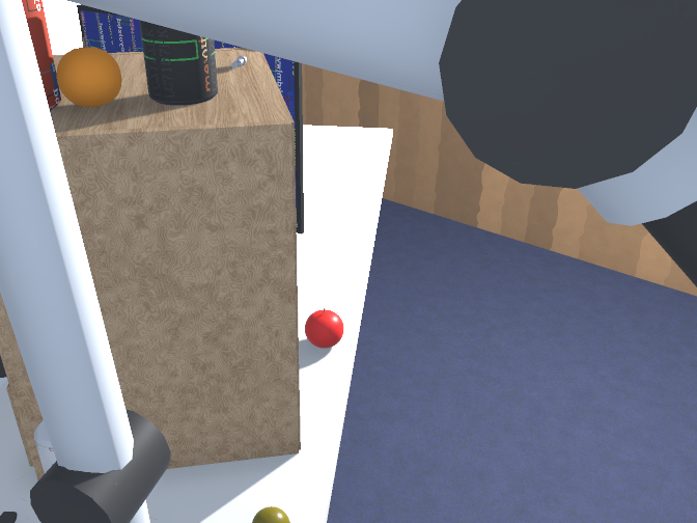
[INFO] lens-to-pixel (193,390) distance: 739 millimeters.
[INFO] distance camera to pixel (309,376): 955 millimeters.
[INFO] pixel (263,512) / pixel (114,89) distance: 470 millimeters.
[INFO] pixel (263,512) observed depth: 690 millimeters.
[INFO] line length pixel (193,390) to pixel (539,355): 2067 millimeters.
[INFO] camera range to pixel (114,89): 642 millimeters.
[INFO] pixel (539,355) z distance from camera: 2576 millimeters.
